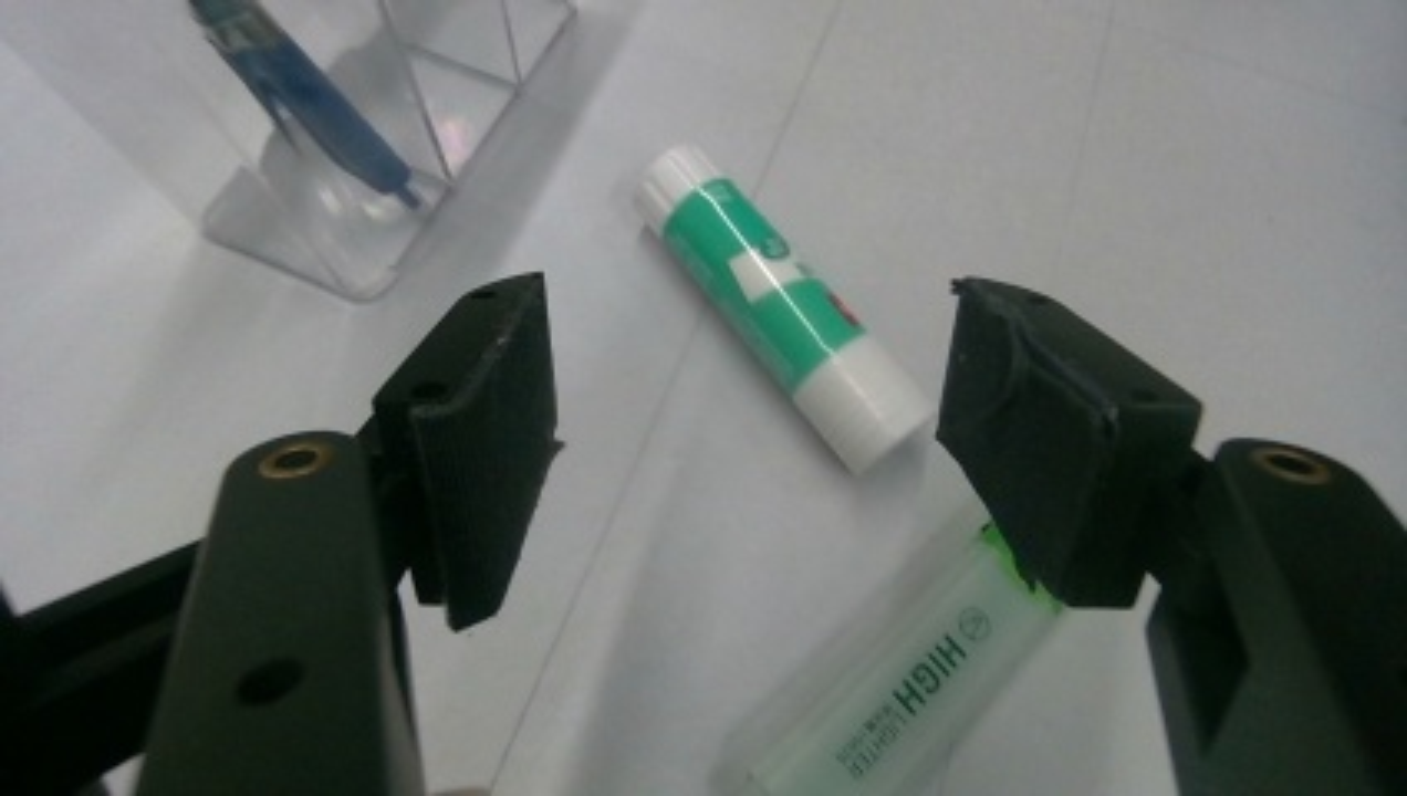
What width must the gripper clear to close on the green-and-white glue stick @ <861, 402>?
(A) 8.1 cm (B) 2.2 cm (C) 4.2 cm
B
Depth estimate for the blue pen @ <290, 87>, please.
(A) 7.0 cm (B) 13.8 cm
B
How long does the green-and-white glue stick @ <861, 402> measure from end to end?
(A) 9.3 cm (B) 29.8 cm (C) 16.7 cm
A
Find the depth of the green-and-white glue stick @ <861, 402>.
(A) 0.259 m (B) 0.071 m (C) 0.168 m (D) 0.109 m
C
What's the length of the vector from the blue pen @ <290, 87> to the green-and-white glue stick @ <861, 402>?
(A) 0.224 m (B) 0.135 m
B
